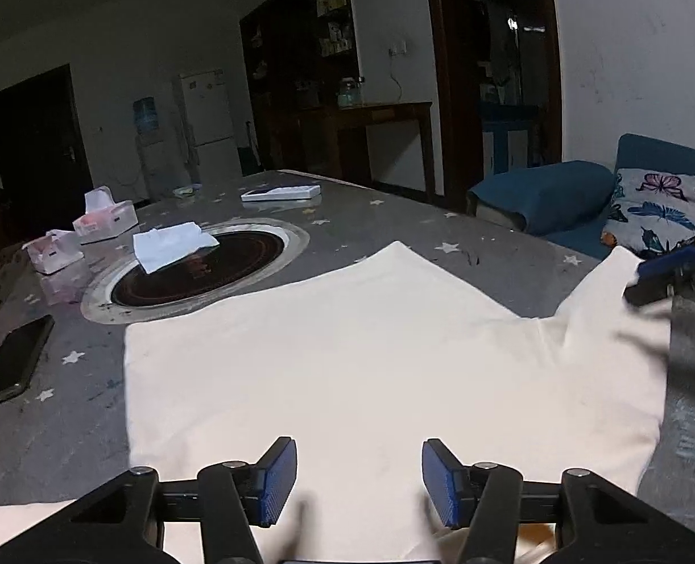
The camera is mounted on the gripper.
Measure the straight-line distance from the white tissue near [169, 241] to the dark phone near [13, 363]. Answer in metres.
~0.317 metres
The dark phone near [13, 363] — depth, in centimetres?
~32.9 centimetres
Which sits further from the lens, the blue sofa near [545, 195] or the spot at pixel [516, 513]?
The blue sofa near [545, 195]
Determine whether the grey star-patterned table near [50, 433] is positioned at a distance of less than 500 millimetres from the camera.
Yes
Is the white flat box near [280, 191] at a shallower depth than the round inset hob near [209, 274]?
No
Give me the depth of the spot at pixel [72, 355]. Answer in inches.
~13.4 inches
